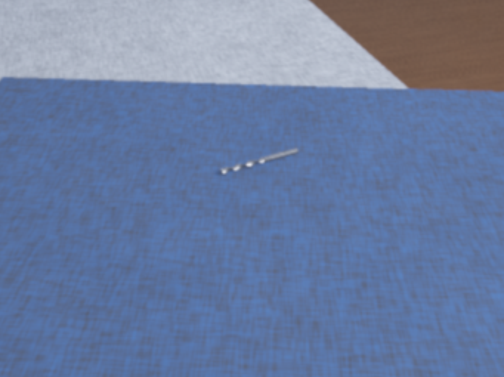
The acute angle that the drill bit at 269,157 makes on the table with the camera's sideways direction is 26°.
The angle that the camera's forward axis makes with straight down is 52°.
